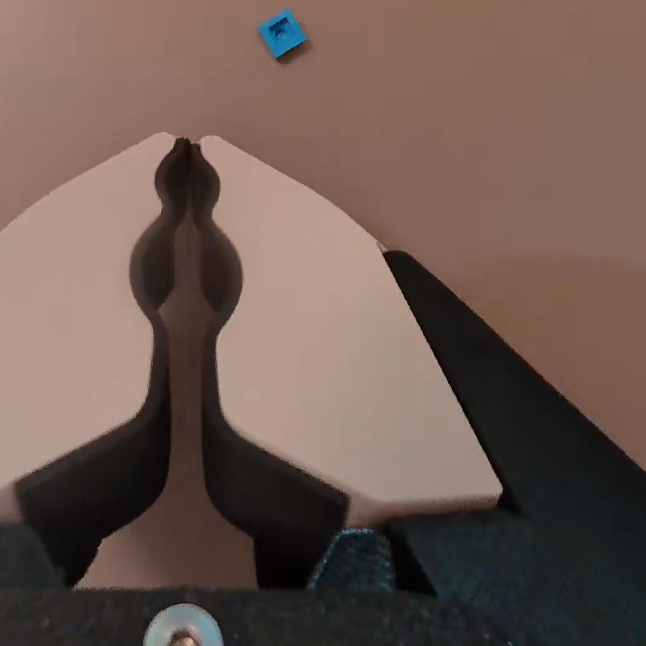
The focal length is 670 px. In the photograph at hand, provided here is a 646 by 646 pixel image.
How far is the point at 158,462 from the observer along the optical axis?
0.08m

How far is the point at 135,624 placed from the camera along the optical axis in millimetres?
54

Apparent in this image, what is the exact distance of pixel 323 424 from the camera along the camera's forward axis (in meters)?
0.07

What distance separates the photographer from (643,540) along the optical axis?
73mm

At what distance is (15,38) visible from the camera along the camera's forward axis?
130 millimetres

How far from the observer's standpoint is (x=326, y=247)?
0.10 m
